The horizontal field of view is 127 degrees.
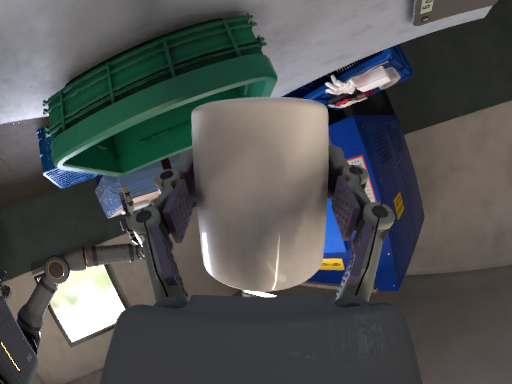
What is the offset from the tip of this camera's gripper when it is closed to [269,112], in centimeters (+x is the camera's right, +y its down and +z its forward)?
(0.2, -1.9, -5.0)

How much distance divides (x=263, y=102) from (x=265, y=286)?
0.088 m

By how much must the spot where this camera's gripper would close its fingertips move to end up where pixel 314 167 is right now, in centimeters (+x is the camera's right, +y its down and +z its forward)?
(2.4, 0.1, -3.5)

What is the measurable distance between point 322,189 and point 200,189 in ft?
0.202

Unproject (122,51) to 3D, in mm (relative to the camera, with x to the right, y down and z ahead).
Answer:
(-151, -159, 196)

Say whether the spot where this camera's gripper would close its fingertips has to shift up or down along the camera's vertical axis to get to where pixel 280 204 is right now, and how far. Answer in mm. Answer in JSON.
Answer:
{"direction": "down", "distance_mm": 18}

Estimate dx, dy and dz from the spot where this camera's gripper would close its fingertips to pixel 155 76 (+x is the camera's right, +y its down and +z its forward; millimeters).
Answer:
(-102, -100, 52)

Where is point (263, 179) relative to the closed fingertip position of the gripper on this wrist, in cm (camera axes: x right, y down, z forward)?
(0.0, 0.8, -4.3)

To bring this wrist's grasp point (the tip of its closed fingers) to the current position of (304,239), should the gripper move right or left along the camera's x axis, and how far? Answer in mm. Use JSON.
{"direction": "right", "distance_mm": 21}

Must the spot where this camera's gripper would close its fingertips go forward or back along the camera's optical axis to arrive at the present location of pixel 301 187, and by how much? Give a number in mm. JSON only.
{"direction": "back", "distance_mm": 37}

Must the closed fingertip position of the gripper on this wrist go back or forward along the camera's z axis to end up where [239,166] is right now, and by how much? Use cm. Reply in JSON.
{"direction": "back", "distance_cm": 4.3}

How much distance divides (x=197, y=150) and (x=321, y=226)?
0.075 metres

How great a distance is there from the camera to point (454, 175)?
182.9 centimetres

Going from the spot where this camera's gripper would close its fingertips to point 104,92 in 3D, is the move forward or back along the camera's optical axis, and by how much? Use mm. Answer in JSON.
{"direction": "forward", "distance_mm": 46}

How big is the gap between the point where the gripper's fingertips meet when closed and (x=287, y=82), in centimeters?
43.1

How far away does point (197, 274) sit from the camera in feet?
12.177

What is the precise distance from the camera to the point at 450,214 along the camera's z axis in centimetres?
194.9

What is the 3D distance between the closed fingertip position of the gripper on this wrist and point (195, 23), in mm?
201

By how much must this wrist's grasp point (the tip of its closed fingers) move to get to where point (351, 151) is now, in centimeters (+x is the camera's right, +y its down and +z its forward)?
(56.3, -22.7, 113.5)

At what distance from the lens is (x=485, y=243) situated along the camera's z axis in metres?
1.644
